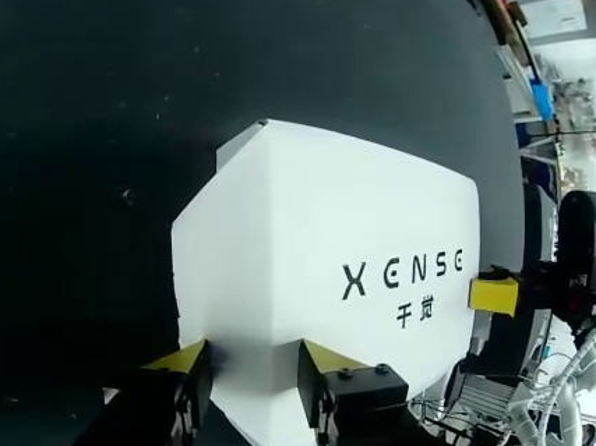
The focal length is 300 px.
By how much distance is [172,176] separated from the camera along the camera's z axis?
0.119m

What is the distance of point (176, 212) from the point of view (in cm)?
12.0

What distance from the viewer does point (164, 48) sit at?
0.115 metres

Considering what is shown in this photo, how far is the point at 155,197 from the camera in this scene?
0.114 meters

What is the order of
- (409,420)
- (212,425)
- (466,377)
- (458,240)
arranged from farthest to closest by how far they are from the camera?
(466,377)
(458,240)
(212,425)
(409,420)

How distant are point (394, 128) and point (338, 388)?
0.193m

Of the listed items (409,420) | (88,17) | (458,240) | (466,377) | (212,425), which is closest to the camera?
(409,420)

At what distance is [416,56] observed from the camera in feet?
0.817

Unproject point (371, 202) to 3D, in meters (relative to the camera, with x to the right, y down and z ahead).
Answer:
(0.035, -0.010, 0.137)

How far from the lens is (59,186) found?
89 millimetres

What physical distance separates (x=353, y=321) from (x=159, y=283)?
3.53 inches

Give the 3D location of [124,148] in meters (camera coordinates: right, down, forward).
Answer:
(-0.072, -0.033, 0.106)

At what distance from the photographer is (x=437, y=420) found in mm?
1346

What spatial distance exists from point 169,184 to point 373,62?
0.183 meters

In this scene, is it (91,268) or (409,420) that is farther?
(91,268)

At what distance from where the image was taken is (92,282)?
0.097 metres

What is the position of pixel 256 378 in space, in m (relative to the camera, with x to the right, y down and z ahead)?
(-0.016, 0.064, 0.109)

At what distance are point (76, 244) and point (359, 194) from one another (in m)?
0.124

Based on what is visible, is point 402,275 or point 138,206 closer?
point 138,206

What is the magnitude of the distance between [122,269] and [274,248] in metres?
0.064

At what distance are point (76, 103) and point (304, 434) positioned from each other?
18.8 cm

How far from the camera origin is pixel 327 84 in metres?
0.173

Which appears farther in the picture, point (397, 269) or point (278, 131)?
point (397, 269)
